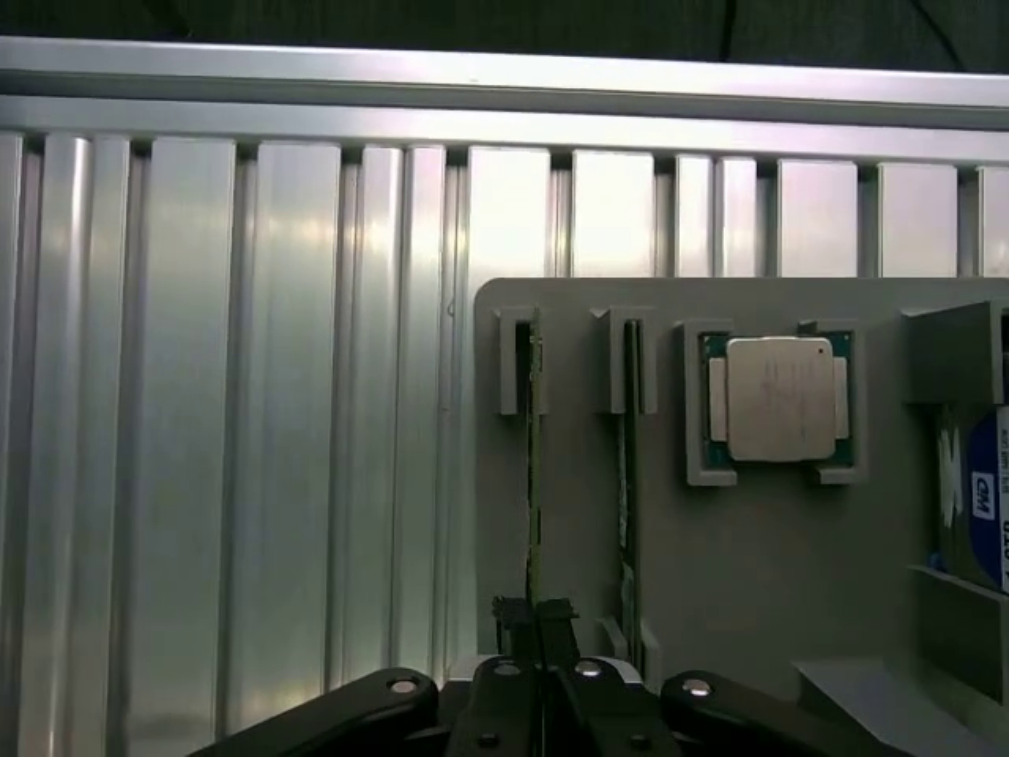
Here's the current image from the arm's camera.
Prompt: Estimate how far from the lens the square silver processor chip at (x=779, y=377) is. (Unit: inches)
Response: ~8.4 inches

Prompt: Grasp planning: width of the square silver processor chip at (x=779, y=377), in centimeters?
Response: ~3.8 centimeters

